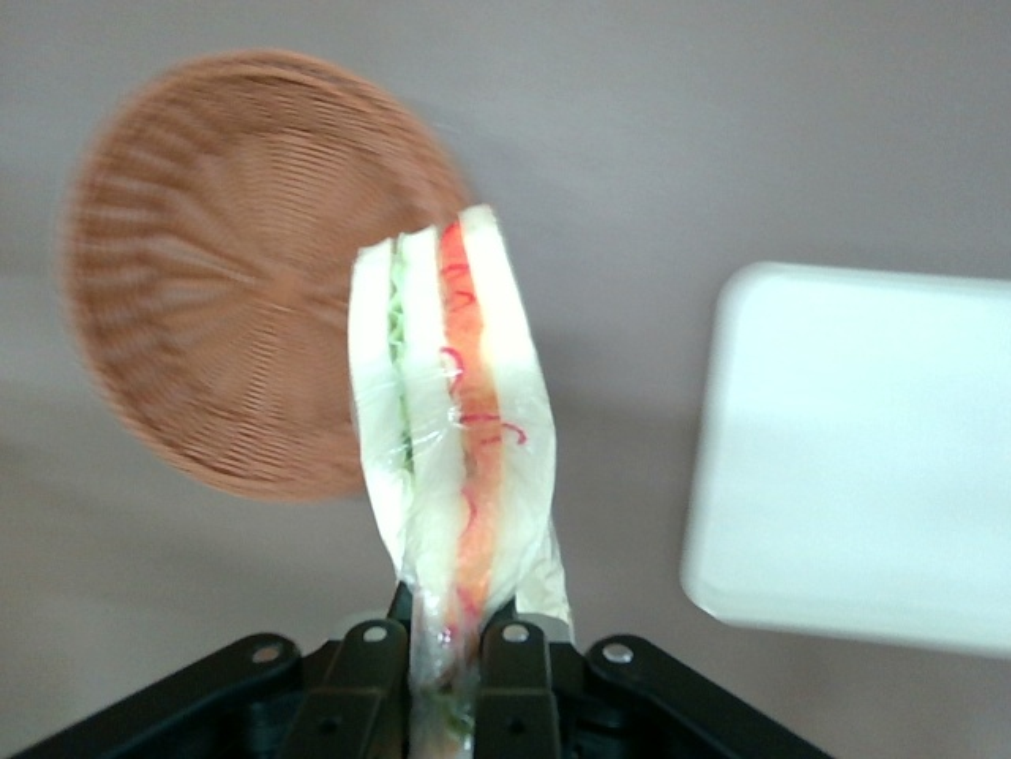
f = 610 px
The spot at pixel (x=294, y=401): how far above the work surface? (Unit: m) 0.016m
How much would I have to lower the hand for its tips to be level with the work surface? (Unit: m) 0.301m
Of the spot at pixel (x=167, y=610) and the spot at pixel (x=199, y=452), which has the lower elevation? The spot at pixel (x=167, y=610)
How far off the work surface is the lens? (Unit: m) 0.451m
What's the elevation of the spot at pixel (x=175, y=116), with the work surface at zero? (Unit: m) 0.043m
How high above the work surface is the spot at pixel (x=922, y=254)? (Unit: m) 0.000m
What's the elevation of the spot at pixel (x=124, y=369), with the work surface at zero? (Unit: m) 0.041m
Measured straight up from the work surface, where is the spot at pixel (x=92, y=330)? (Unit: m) 0.048m
